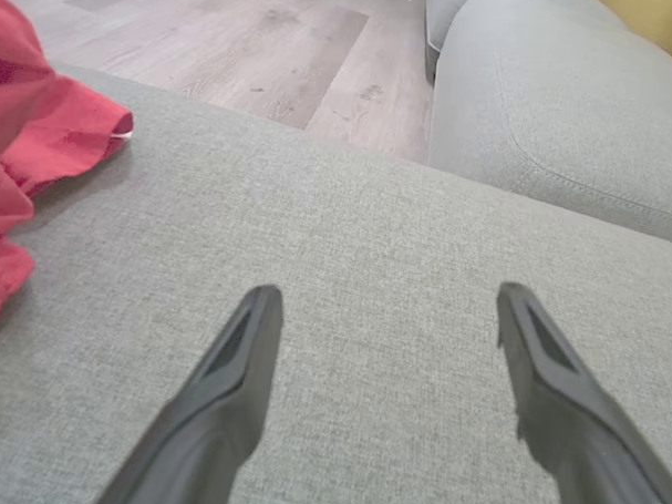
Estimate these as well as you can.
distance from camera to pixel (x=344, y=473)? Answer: 16.9 cm, roughly.
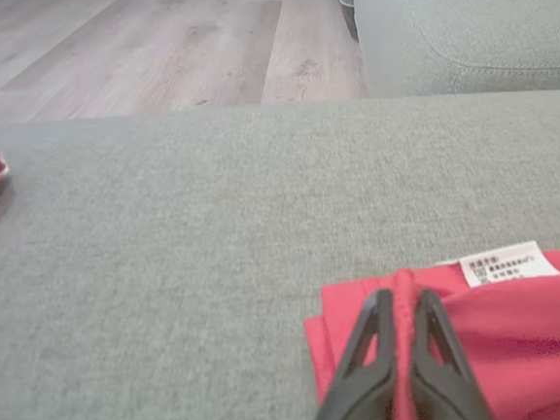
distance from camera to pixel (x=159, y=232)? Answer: 20.7 cm, roughly.
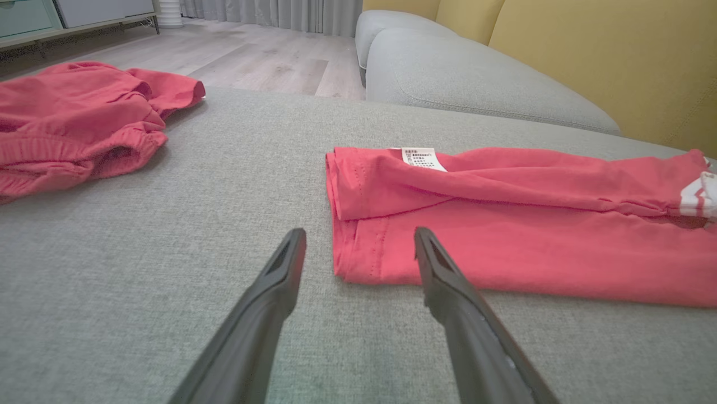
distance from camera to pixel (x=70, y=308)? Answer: 12.0 cm, roughly.
